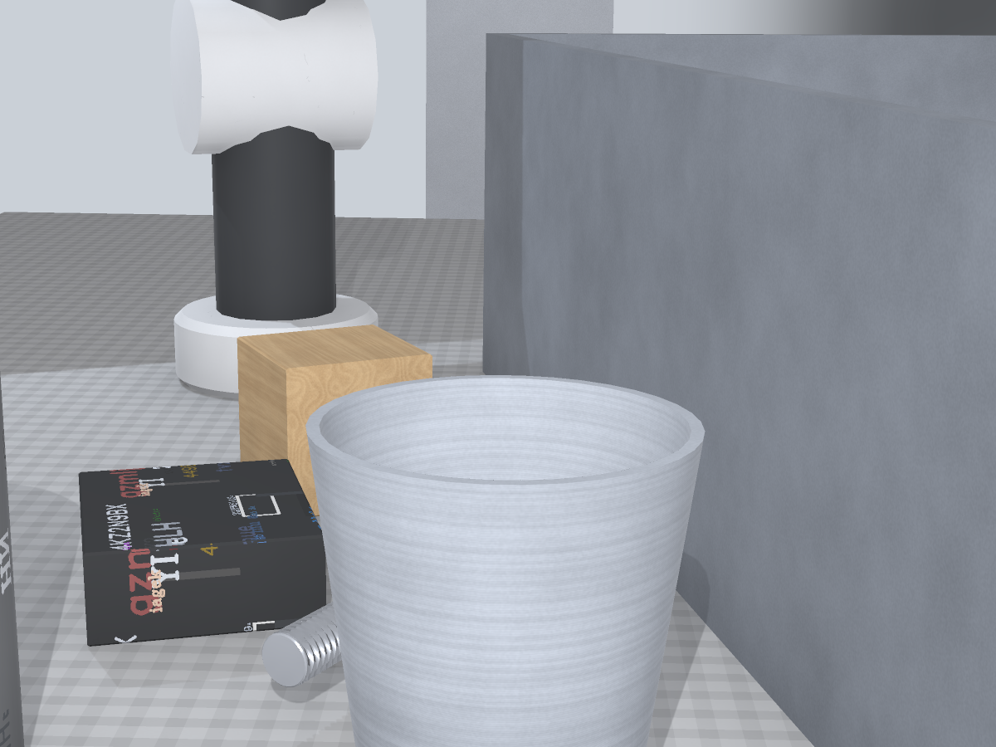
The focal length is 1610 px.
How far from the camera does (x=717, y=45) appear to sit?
805 mm

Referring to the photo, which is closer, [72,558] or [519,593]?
[519,593]

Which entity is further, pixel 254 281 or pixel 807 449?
pixel 254 281

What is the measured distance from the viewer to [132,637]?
490 mm

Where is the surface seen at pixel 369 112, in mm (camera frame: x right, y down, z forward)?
(-61, -123, 762)

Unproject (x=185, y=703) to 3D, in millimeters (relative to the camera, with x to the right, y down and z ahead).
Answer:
(-87, 92, 451)

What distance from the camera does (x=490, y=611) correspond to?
0.330 m

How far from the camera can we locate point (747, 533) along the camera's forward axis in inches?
18.58

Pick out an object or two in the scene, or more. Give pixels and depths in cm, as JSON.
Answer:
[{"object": "box", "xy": [197, 551], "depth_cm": 48.9}]

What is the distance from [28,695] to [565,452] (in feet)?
0.570

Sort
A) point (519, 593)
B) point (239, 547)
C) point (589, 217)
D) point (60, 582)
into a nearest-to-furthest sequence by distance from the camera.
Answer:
1. point (519, 593)
2. point (239, 547)
3. point (60, 582)
4. point (589, 217)

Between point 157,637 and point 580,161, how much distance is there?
0.833 ft

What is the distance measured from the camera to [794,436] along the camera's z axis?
1.427ft

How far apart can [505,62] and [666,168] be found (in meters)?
0.239

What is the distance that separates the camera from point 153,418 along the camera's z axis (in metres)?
0.734

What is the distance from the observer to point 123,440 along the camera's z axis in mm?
700

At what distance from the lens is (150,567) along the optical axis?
48.6cm

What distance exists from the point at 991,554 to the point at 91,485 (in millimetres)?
316
